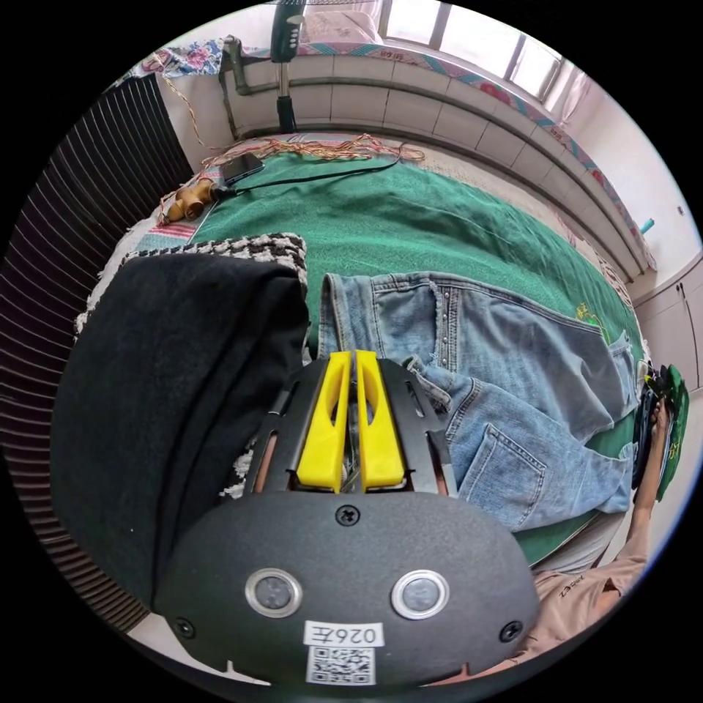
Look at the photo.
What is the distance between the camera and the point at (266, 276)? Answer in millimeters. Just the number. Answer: 194
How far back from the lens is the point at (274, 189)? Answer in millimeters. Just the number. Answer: 449
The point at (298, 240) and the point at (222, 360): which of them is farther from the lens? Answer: point at (298, 240)
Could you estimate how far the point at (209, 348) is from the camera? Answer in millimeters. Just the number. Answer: 179
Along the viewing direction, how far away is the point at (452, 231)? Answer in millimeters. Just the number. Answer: 492
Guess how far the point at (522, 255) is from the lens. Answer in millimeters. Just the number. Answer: 510
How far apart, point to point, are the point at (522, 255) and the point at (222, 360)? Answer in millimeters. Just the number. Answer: 853
